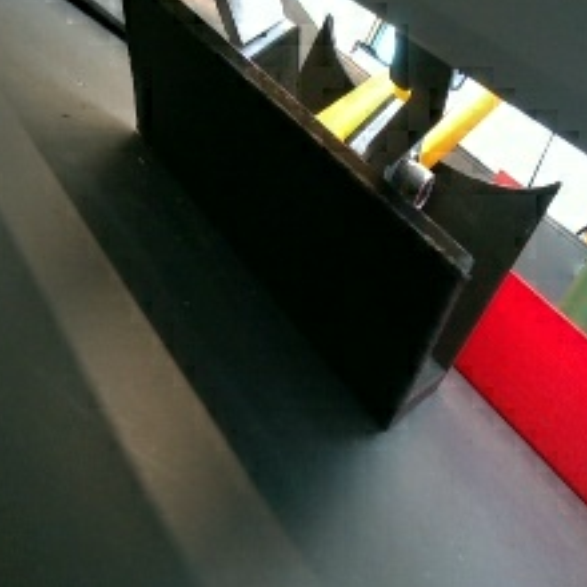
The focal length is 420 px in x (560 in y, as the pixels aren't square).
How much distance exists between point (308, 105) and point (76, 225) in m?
0.144

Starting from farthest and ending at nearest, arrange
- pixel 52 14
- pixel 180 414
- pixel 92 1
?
pixel 92 1 > pixel 52 14 > pixel 180 414

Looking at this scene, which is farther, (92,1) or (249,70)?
(92,1)

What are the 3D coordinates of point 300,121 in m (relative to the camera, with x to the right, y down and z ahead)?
(0.001, -0.028, 0.090)

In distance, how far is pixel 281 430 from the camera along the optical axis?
77 millimetres

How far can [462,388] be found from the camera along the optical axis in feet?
0.681

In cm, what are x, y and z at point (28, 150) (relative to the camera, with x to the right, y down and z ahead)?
(-5.7, -2.3, 8.9)

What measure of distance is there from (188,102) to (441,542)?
4.12 inches

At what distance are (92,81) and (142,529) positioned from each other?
15.9 centimetres

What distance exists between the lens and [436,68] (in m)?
0.096

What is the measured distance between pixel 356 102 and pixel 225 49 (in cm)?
7.1

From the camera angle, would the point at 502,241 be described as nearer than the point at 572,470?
Yes

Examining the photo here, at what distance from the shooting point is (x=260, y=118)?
0.098 m

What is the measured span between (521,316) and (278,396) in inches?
7.24

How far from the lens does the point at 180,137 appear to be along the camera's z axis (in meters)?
0.127

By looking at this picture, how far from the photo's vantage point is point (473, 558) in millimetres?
89

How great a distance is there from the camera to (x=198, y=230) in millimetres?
122

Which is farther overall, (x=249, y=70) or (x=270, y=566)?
(x=249, y=70)

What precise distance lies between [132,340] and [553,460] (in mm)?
222

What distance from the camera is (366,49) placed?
2489 mm

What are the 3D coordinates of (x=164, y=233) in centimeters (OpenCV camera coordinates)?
(-3.3, -1.1, 10.4)

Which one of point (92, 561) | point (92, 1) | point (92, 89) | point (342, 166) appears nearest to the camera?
point (92, 561)

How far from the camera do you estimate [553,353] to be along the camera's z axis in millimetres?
213
